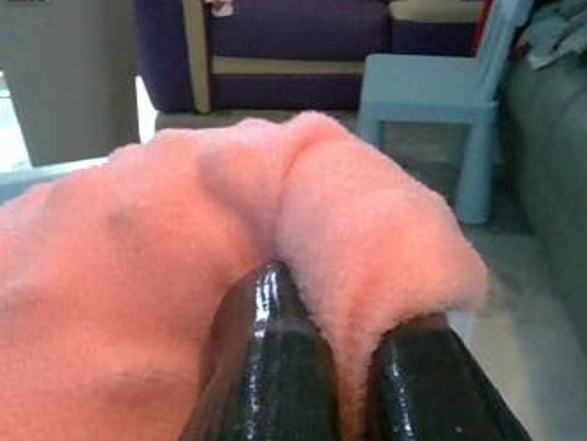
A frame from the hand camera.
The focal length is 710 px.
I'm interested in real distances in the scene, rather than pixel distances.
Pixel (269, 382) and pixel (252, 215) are 4.2 cm apart.
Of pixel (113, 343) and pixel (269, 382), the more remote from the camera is pixel (113, 343).
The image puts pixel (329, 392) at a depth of 6.7 cm.
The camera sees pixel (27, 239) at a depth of 10.8 cm.
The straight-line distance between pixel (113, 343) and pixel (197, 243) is 1.9 cm.
